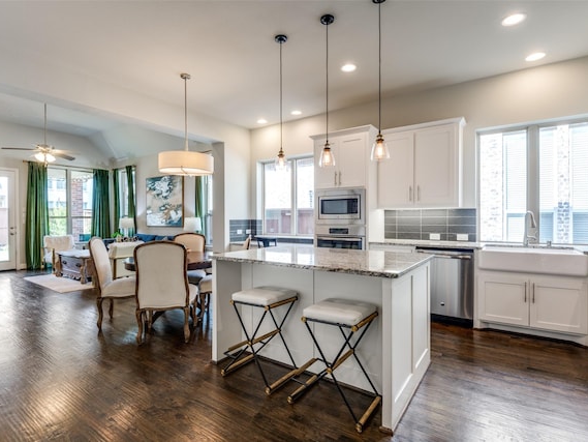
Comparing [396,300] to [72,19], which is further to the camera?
[72,19]

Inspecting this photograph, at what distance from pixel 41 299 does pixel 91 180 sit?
526 centimetres

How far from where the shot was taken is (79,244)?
8.62 metres

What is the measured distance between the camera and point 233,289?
2883 millimetres

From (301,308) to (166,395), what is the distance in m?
1.14

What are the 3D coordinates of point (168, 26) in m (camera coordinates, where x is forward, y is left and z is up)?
(2.82, 1.11, 1.72)

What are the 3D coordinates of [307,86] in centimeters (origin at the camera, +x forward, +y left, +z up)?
(416, -17, 173)

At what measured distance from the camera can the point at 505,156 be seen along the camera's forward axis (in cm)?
400

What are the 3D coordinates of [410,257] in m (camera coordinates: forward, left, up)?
(2.53, -0.91, -0.28)

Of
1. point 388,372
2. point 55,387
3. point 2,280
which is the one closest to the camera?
point 388,372

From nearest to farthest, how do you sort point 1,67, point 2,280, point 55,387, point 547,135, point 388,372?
point 388,372 < point 55,387 < point 1,67 < point 547,135 < point 2,280

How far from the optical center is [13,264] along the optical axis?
297 inches

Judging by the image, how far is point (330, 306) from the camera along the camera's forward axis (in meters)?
2.11

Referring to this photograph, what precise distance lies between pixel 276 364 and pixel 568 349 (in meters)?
2.75

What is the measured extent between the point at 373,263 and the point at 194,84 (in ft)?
10.7

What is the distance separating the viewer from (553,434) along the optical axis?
1.86m

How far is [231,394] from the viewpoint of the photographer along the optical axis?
224cm

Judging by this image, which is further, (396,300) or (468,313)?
(468,313)

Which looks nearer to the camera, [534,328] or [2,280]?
[534,328]

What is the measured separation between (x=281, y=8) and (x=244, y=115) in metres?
2.75

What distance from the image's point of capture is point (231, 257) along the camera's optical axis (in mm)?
2576

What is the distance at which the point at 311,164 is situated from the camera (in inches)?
219

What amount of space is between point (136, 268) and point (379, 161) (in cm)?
328
